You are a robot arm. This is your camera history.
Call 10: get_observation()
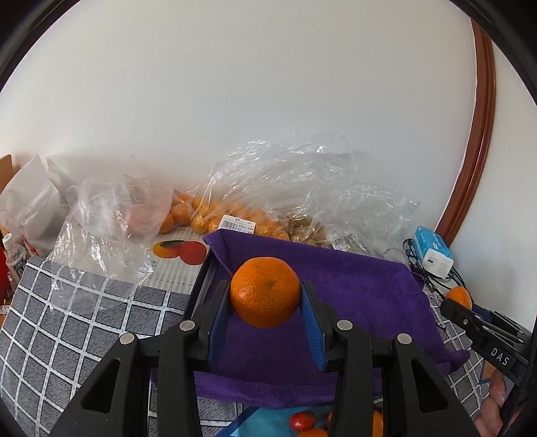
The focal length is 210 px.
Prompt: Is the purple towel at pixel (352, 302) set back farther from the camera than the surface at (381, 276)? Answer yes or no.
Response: no

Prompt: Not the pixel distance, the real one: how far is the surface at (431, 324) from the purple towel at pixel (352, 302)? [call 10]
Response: 134 millimeters

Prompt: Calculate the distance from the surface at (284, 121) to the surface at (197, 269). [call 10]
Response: 295 millimeters

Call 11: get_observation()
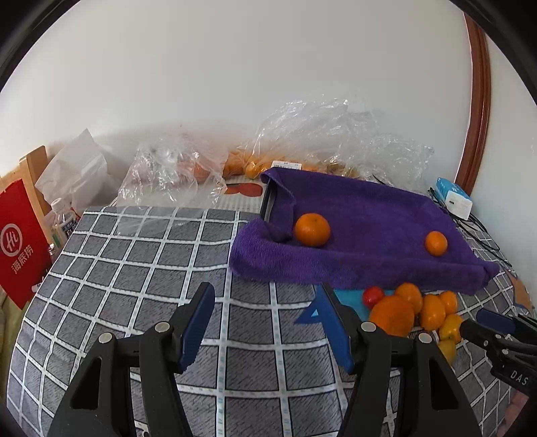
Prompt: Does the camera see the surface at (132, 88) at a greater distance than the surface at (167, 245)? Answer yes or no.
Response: yes

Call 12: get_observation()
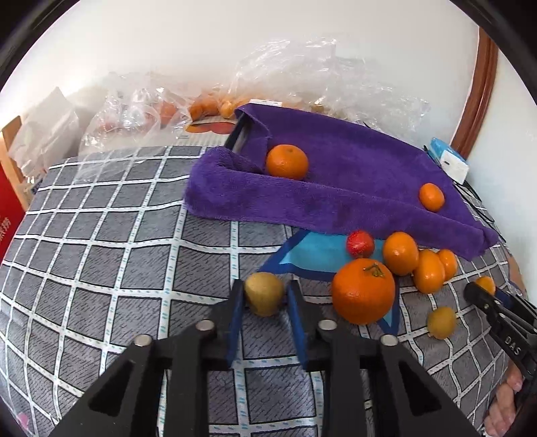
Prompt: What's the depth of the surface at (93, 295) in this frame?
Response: 101 millimeters

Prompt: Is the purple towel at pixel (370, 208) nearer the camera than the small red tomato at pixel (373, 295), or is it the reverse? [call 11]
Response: the small red tomato

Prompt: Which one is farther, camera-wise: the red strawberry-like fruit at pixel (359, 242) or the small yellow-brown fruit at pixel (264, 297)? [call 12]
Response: the red strawberry-like fruit

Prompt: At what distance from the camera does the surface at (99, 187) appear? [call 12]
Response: 166 millimeters

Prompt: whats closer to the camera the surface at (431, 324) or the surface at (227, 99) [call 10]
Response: the surface at (431, 324)

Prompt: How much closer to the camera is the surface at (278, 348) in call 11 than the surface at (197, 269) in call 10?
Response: 128 millimeters

